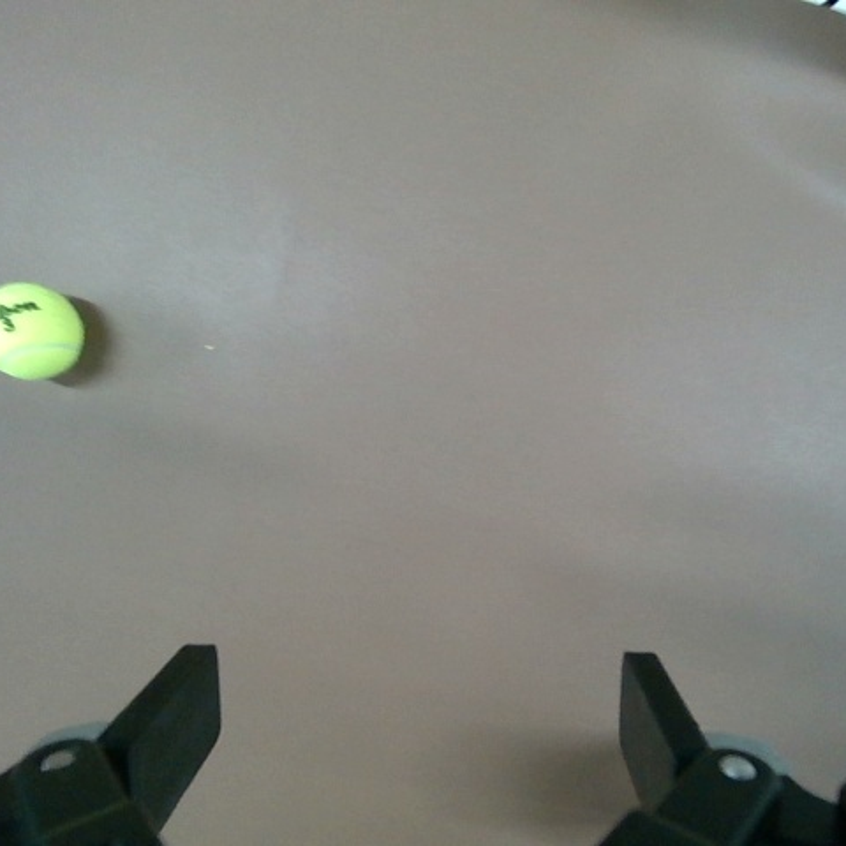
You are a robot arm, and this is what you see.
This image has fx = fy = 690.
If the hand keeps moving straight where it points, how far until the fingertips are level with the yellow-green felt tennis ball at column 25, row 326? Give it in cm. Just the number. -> 31.0
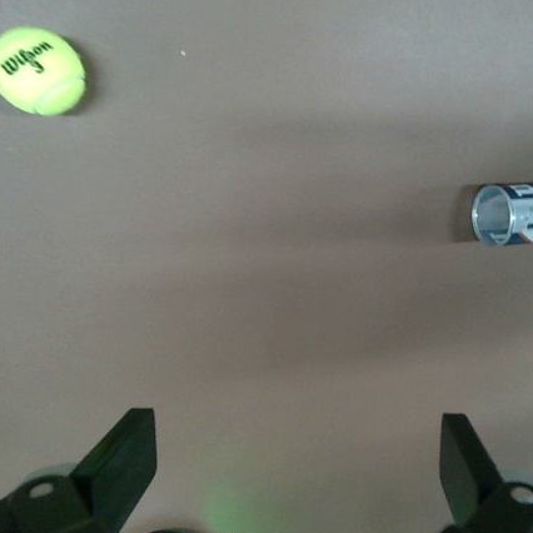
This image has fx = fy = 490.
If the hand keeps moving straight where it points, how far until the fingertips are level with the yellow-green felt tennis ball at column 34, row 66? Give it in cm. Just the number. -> 23.0
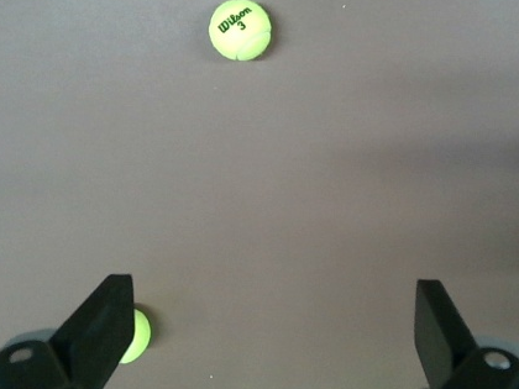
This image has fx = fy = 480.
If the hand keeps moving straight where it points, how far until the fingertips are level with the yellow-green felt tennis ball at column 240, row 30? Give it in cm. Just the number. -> 36.0
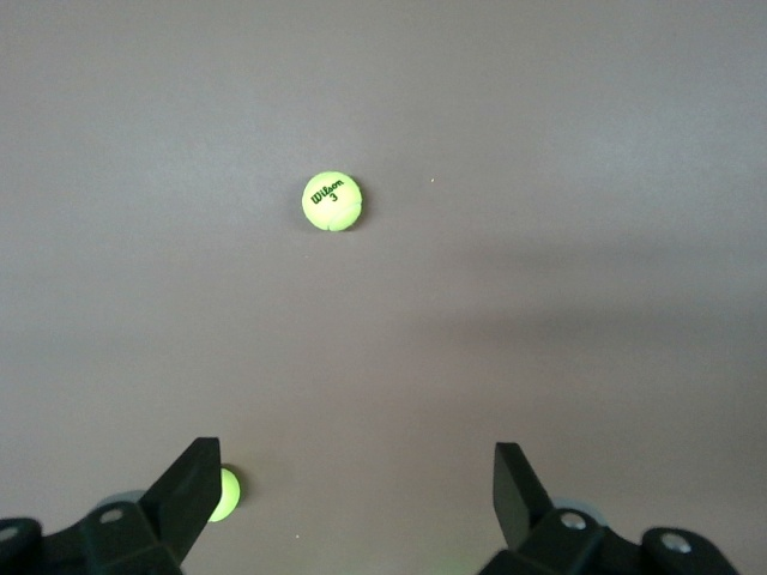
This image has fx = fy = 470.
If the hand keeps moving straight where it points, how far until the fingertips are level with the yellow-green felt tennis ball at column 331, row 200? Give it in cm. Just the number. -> 36.3
